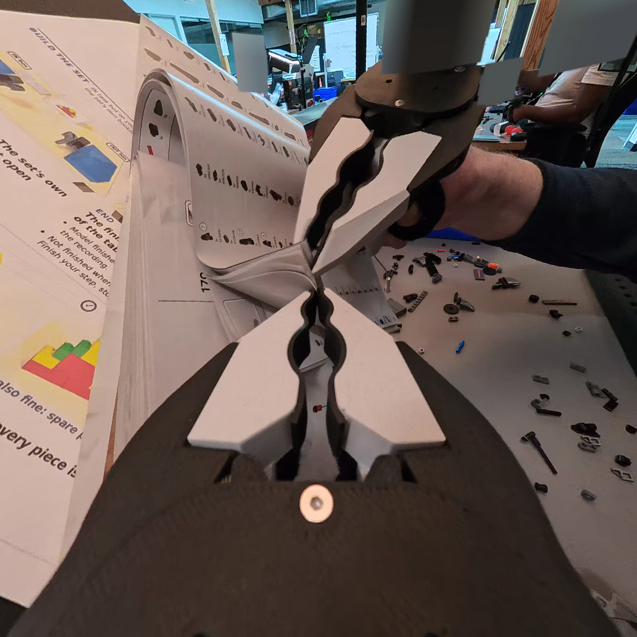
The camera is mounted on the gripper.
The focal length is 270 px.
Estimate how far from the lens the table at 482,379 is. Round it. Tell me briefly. Its depth is about 36 cm.
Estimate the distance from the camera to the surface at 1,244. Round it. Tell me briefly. That's 14 cm.
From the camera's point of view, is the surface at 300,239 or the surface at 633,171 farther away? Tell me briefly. The more distant is the surface at 633,171.
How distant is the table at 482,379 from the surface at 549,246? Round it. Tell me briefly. I get 18 cm.
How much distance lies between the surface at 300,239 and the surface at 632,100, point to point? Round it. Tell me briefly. ~223 cm
